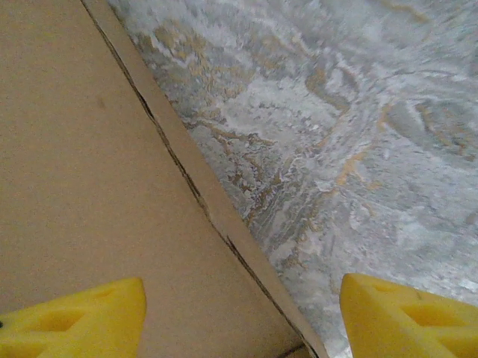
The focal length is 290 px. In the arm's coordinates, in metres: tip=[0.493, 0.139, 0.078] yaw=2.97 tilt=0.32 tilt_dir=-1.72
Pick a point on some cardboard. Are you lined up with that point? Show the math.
Cardboard: pixel (112, 197)
Where the gripper would land: (243, 234)
Gap right in the picture ≈ -0.067 m
Gap up in the picture ≈ 0.021 m
Picture right, in the arm's axes = (cos(yaw), sin(yaw)) = (cos(2.97), sin(2.97)) = (-0.985, 0.171)
Picture up, in the arm's axes = (-sin(yaw), cos(yaw)) = (-0.171, -0.985)
Move = gap right × picture right + gap up × picture up = -0.067 × (-0.985, 0.171) + 0.021 × (-0.171, -0.985) = (0.062, -0.032) m
Target = tip + move = (0.493, 0.139) + (0.062, -0.032) = (0.555, 0.107) m
Distance to move = √(0.062² + (-0.032)²) = 0.070 m
Lined up (within 0.02 m)? 0.070 ≥ 0.02, so no
